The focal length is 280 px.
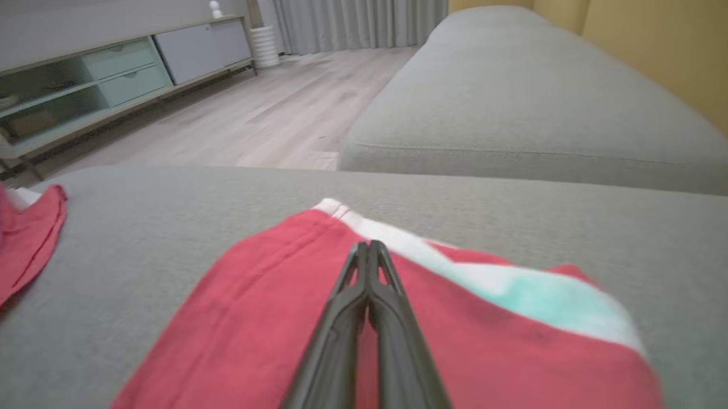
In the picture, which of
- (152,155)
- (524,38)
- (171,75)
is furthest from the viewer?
(171,75)

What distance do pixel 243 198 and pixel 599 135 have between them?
1.404 feet

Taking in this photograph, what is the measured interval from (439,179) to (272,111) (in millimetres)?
1706

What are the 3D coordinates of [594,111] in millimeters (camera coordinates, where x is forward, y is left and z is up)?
(377, -316, 160)

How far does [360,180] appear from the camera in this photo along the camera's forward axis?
0.891 ft

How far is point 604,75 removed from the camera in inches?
19.29

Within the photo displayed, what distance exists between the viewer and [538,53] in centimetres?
62.6

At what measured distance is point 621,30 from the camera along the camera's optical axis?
712 millimetres

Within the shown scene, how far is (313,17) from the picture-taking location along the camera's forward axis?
3054 millimetres

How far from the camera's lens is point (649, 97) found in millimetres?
414

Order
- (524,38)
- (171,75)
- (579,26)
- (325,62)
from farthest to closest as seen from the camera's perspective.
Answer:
(325,62)
(171,75)
(579,26)
(524,38)

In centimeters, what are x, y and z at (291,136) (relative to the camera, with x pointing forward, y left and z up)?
(136.5, 35.6, 44.4)

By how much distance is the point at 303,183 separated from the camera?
0.275 metres

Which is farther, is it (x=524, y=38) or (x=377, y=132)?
(x=524, y=38)

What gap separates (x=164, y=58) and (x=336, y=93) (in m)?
1.136

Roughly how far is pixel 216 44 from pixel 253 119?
1.036 metres

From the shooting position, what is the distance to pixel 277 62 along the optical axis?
2.838 meters

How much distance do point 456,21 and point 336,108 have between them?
2.473 ft

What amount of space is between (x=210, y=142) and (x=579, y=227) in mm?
1610

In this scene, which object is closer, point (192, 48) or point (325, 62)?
point (192, 48)

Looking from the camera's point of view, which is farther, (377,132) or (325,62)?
(325,62)

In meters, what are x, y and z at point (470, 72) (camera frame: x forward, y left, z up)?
(0.537, -0.205, 0.299)

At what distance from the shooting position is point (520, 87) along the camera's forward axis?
449mm
